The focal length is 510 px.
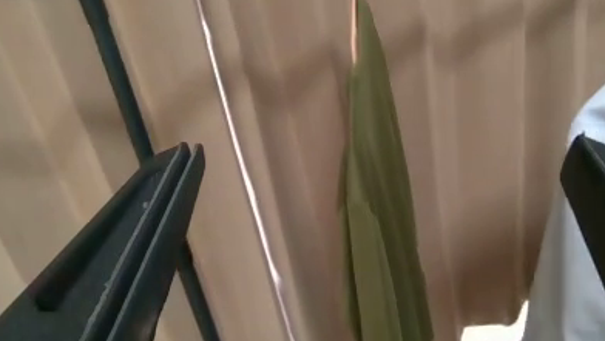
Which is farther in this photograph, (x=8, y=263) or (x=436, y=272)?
(x=436, y=272)

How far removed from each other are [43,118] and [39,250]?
0.204 m

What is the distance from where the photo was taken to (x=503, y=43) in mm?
875

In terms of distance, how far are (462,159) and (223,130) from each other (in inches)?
18.18

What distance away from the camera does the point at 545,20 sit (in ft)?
2.907

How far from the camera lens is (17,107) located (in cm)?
66.8

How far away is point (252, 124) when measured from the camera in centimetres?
79.3

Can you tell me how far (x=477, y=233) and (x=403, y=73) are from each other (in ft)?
1.370

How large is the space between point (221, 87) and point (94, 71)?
0.167 m

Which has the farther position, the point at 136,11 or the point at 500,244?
the point at 500,244

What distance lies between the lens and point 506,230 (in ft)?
3.496

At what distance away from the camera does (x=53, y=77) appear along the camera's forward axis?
2.200 feet

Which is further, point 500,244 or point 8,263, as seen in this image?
point 500,244

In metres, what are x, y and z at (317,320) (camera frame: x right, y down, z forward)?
(0.032, 0.300, 1.006)

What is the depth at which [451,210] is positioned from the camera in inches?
38.90

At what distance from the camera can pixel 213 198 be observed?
32.25 inches

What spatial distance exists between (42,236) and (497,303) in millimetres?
952

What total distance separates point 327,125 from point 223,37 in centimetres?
22.9

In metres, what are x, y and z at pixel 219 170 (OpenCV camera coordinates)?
(-0.126, -0.001, 0.803)

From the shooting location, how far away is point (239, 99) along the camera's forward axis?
76.7 cm

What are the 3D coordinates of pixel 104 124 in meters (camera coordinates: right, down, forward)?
(-0.269, -0.064, 0.714)
